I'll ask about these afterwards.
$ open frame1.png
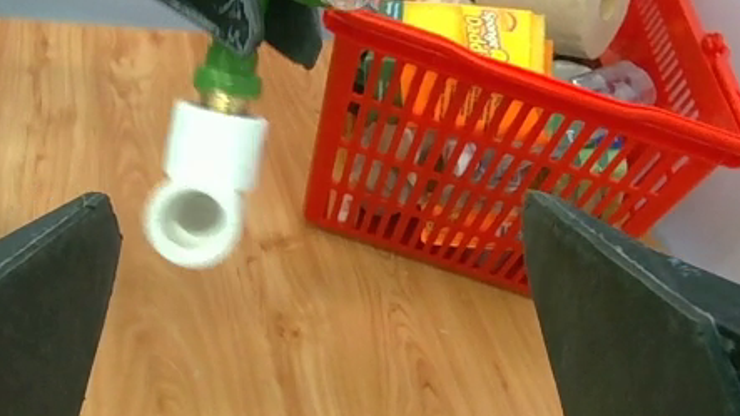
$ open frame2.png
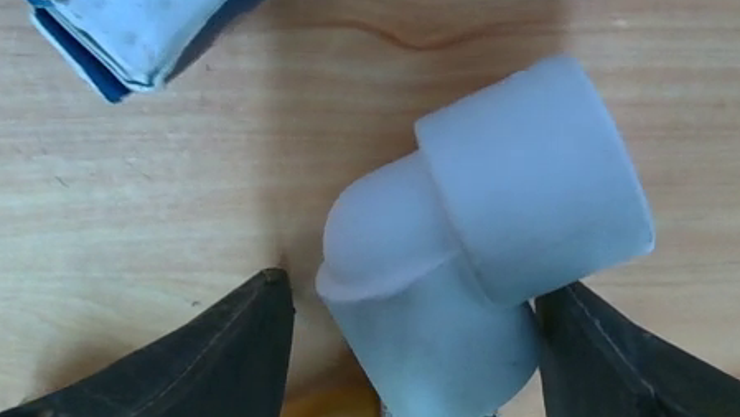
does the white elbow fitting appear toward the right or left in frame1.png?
left
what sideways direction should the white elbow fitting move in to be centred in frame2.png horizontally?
left
